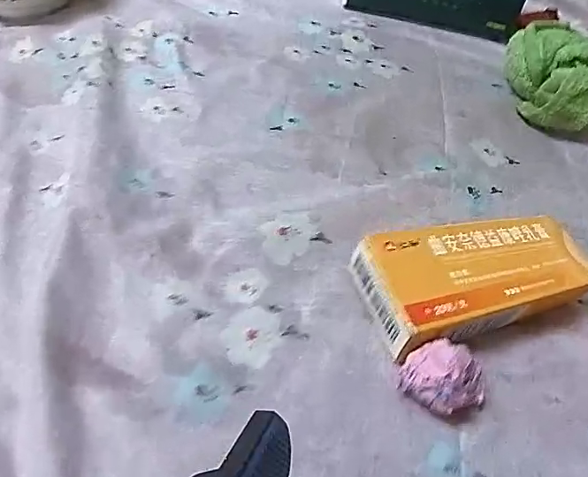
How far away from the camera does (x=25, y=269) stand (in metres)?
0.20

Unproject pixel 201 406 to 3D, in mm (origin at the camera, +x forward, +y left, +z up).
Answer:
(176, 33, -55)

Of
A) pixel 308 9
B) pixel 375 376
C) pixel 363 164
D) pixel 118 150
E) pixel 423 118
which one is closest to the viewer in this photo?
pixel 375 376

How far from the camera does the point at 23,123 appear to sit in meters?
0.26

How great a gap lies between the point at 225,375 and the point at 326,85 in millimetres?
198

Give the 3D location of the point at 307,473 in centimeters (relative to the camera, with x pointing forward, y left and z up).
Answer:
(16.5, -0.1, -7.5)

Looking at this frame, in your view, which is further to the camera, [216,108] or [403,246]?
[216,108]

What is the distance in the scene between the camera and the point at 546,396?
19.6 centimetres

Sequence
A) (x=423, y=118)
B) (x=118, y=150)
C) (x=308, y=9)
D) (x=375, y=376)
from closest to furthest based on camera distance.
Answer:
1. (x=375, y=376)
2. (x=118, y=150)
3. (x=423, y=118)
4. (x=308, y=9)

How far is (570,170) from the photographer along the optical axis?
1.019 feet

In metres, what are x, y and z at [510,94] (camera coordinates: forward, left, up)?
(0.361, -0.151, 0.107)

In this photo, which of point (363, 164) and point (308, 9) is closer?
point (363, 164)

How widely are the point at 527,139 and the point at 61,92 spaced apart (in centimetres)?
28.5

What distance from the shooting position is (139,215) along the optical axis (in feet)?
0.74

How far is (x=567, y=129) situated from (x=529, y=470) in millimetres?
246

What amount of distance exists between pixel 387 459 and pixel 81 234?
0.483 ft

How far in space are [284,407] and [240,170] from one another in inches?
4.74

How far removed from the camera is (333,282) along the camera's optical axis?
0.726 feet

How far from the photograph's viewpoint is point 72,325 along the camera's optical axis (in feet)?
0.61

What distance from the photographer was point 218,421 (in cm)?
17.3

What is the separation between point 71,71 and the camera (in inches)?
11.39

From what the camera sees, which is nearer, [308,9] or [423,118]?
[423,118]

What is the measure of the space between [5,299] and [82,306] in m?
0.03
